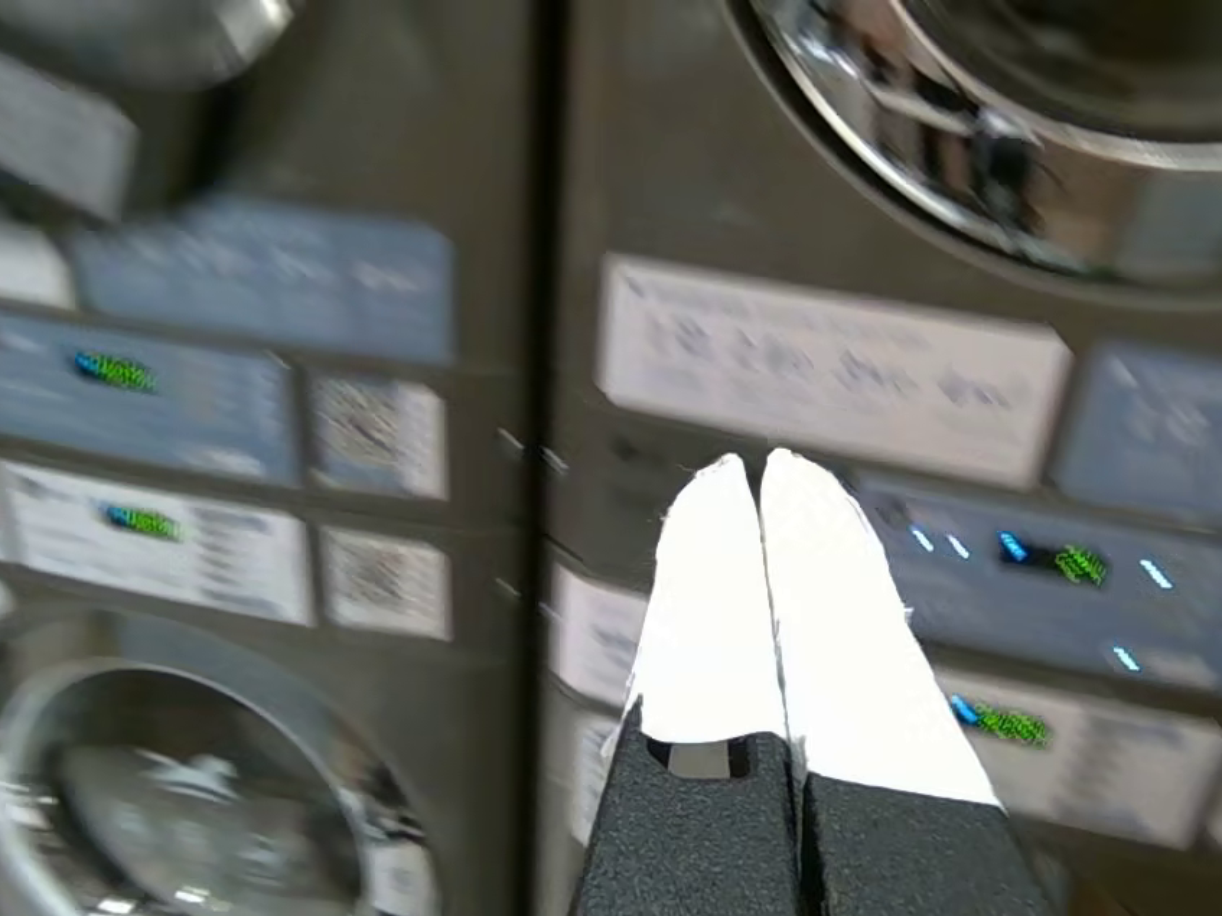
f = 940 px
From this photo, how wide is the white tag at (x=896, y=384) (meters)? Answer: roughly 0.095 m
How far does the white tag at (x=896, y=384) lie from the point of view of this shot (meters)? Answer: Somewhere near 0.567 m.
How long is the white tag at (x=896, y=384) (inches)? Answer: around 11.2 in
